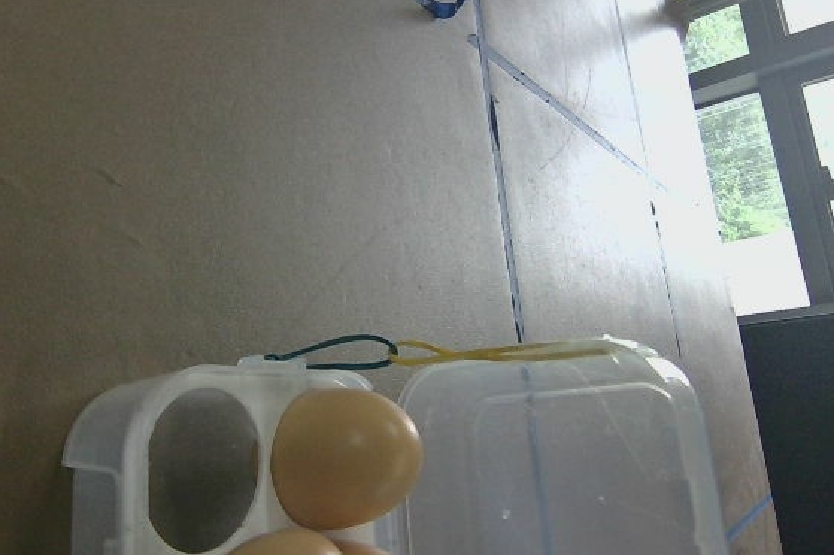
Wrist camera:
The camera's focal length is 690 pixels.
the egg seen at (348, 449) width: 1.8 inches.
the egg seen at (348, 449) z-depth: 7.9 inches.
